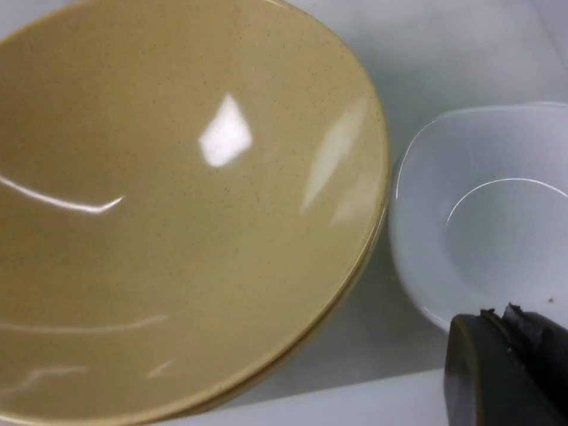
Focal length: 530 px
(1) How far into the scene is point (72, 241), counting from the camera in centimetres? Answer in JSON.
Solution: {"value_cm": 29.6}
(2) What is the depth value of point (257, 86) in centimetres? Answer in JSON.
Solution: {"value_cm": 29.4}
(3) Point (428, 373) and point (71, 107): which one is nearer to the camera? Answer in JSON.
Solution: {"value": "point (428, 373)"}
